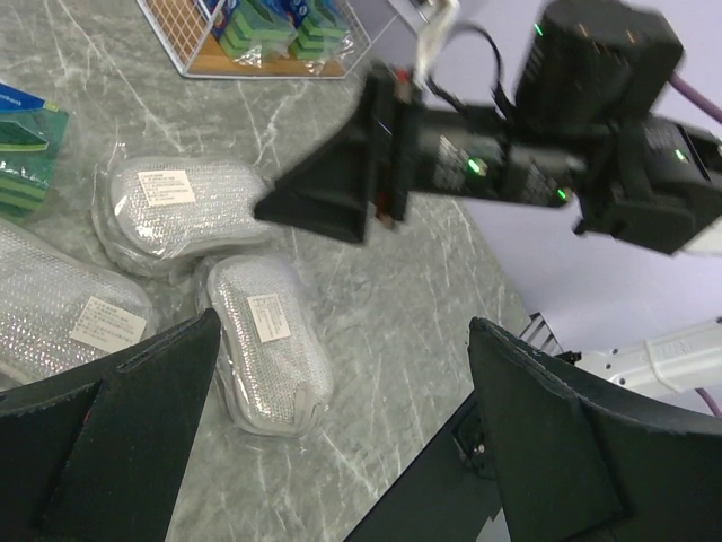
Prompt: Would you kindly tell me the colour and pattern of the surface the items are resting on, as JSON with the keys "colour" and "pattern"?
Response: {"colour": "grey", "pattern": "marbled"}

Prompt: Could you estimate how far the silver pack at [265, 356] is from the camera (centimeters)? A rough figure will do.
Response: roughly 36 centimeters

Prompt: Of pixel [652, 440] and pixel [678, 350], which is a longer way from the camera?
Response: pixel [678, 350]

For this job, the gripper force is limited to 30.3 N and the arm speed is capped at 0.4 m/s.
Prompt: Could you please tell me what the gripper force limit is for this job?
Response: 30.3 N

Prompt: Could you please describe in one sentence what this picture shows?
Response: A view between two dark gripper fingers shows bubble-wrapped packs with white labels and some green and blue packets on a grey marbled surface, with a black robotic gripper reaching in from the upper right.

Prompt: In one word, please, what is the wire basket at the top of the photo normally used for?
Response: Storage

